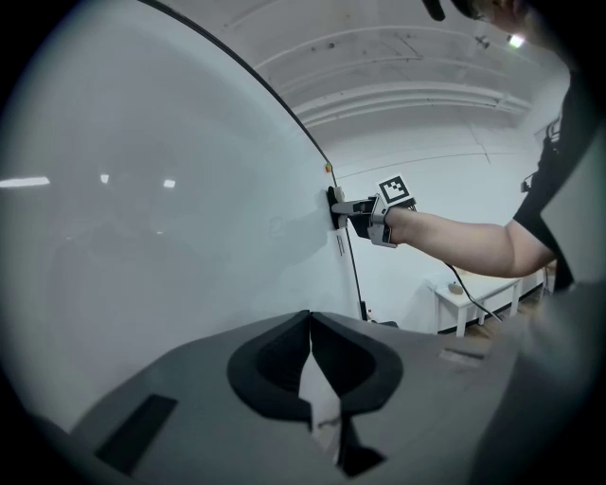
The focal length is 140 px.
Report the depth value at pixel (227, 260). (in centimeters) About 9.6 centimeters.
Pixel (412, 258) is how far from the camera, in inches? The depth is 53.9 inches.
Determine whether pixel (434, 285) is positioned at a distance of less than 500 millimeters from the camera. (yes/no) No.
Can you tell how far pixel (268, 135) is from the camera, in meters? It's 0.172 meters away.
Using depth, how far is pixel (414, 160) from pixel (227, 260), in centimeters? Somewhere around 216.4 centimeters.
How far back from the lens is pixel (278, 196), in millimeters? Its depth is about 171 millimeters.
